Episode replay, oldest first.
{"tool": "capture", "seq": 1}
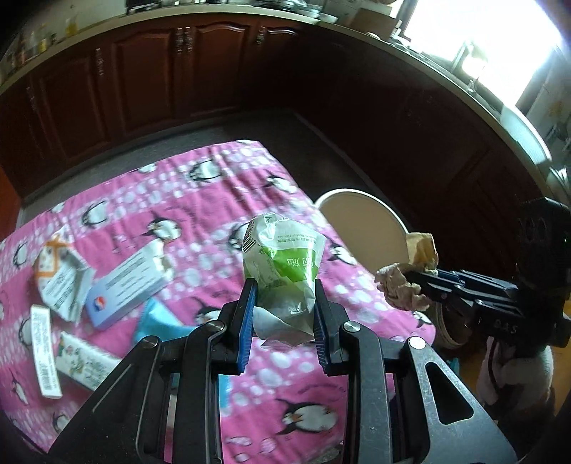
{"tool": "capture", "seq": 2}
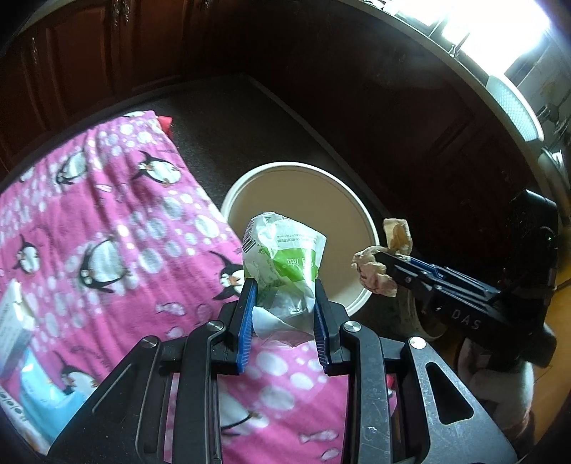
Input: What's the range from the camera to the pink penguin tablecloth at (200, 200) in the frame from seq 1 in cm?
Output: 29.3
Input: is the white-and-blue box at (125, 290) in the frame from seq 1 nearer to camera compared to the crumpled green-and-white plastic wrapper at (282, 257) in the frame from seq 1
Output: no
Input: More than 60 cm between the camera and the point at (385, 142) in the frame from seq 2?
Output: yes
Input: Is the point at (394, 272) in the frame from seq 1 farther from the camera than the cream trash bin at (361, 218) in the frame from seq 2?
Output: no
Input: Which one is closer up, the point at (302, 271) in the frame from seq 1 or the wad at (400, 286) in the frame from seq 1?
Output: point at (302, 271) in the frame from seq 1
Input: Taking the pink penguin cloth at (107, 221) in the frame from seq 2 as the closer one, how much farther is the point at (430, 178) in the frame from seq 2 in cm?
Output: 58.1
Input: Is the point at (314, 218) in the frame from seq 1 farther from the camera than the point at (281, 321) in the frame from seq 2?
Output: yes
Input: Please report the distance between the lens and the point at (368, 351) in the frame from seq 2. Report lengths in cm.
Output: 6.3
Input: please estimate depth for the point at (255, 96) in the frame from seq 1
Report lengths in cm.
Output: 121.2
